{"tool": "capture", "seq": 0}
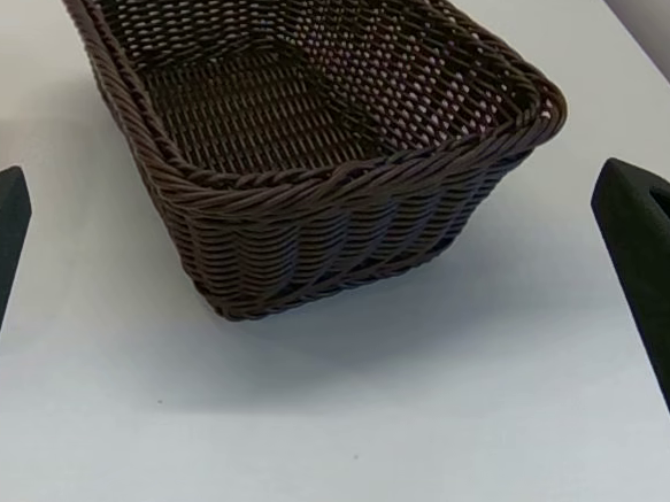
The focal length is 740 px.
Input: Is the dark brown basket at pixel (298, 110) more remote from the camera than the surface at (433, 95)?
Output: Yes
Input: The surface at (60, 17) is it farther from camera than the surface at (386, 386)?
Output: Yes
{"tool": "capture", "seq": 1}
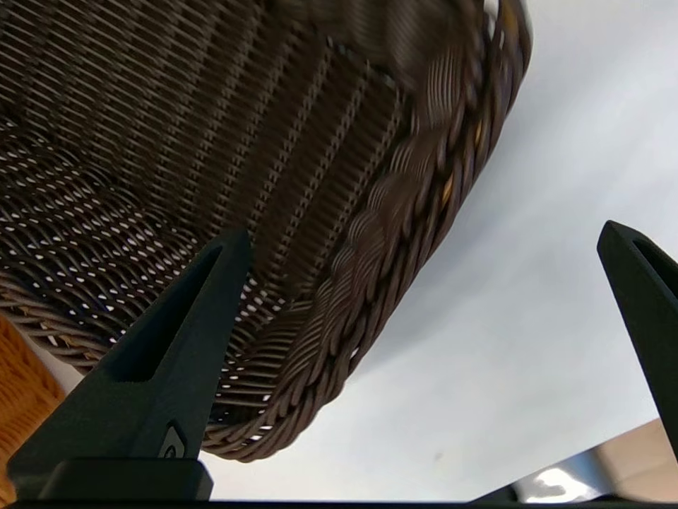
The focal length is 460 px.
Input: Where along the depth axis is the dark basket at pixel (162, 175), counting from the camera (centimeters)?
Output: 28.7
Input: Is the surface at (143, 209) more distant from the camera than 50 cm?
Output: No
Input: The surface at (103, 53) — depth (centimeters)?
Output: 28.3
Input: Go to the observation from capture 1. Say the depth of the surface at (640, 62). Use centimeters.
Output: 21.5
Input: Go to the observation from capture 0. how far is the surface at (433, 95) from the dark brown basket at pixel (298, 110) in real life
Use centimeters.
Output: 10.4
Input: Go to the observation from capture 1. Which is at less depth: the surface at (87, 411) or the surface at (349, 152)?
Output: surface at (87, 411)
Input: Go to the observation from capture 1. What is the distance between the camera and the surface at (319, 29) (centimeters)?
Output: 24.4
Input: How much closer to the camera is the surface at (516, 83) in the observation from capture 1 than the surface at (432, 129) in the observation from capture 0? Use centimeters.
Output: 25.7
